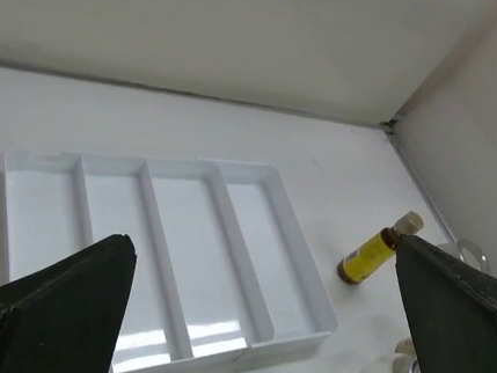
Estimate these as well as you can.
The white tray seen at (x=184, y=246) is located 0.439 m from the end effector's fingertips.
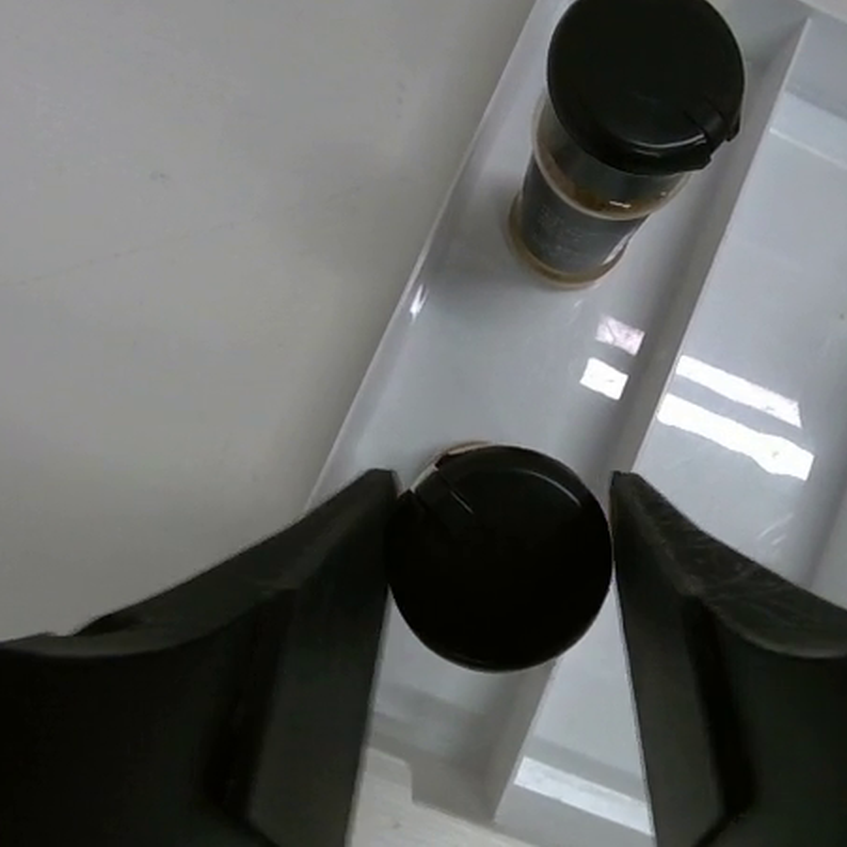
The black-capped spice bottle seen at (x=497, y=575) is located 0.024 m from the end effector's fingertips.
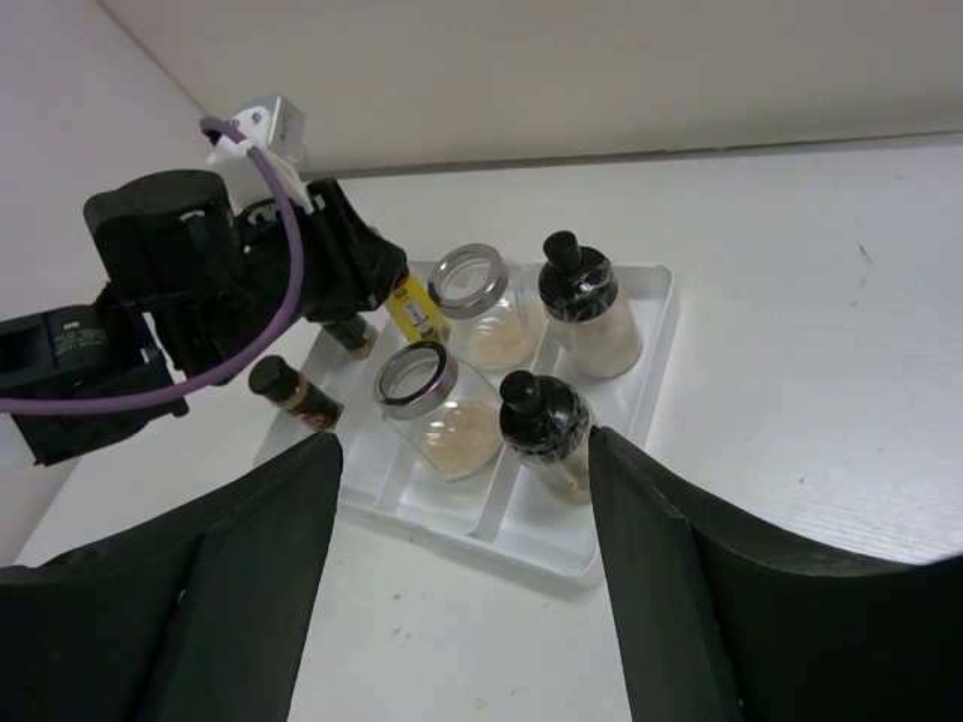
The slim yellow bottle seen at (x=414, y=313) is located 0.392 m from the end effector's fingertips.
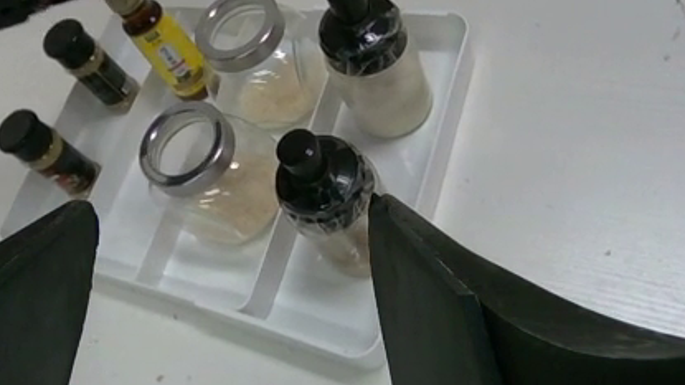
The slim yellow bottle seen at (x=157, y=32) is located 0.402 m from the end effector's fingertips.
